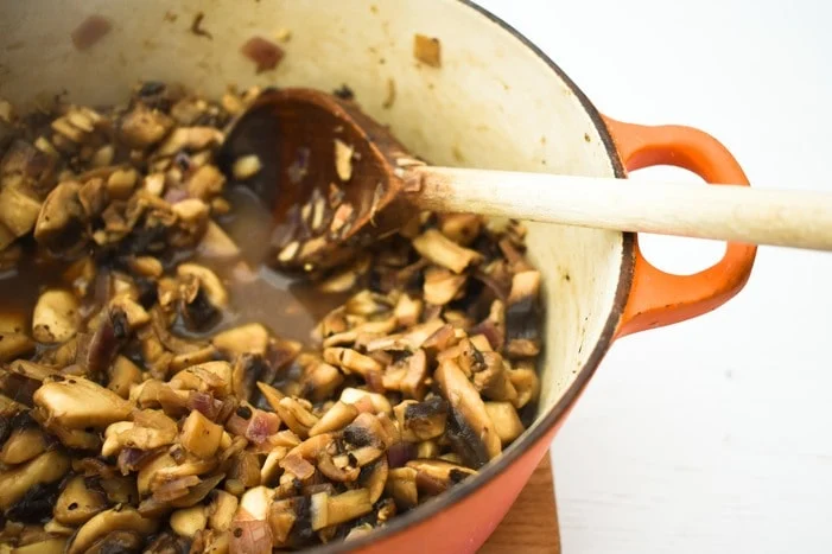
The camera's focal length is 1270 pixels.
Depth comparison of the spot at pixel [80, 146] and the pot handle located at [652, 280]: the farther is the spot at pixel [80, 146].
From the look of it, the diced mushroom piece located at [468, 415] is 0.526 meters from the camera.
Between the pot handle located at [652, 280] and the diced mushroom piece located at [468, 415], the distance is 0.098 meters.
The estimated distance from the spot at pixel [440, 116] to the spot at pixel [80, 146] is 0.185 meters.
